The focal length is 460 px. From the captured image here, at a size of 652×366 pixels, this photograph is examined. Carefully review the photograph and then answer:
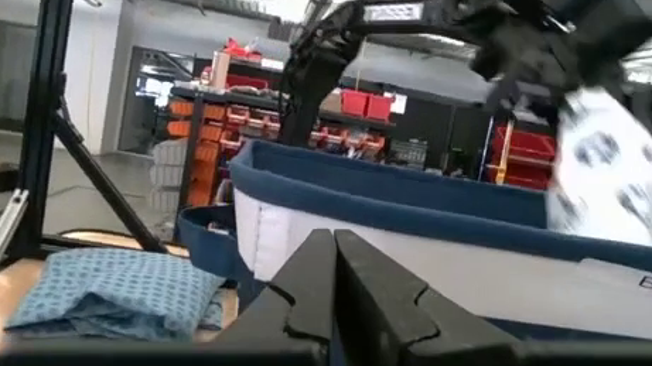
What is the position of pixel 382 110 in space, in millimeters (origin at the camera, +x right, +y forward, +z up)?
(278, 2321, 363)

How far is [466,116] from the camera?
462.6 cm

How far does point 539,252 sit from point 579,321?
0.03 m

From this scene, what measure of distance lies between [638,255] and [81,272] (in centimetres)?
57.3

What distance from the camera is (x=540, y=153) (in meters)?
3.98

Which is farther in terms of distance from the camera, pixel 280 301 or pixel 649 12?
pixel 649 12

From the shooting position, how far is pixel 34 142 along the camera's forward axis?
0.65 m

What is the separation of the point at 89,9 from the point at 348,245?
18.016 ft

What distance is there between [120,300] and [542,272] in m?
0.43

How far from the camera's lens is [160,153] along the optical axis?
259.1 centimetres

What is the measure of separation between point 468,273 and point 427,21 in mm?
405

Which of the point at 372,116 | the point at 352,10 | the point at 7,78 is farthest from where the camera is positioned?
the point at 7,78

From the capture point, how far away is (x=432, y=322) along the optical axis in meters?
0.06

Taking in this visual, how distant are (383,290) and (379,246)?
98mm

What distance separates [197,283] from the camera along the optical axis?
579mm

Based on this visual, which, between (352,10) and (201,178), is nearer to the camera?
(352,10)

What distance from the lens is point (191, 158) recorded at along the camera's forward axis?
98.27 inches

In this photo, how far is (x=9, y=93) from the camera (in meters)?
4.48

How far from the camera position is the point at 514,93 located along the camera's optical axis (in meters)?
0.37

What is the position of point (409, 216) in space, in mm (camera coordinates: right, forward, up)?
(30, 170, -12)

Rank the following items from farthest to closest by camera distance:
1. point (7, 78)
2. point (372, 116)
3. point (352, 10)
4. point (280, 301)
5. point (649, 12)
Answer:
point (7, 78) > point (372, 116) > point (352, 10) > point (649, 12) > point (280, 301)

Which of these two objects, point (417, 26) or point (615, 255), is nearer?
point (615, 255)

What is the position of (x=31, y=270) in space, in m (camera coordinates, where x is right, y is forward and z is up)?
(-0.433, 0.638, -0.129)
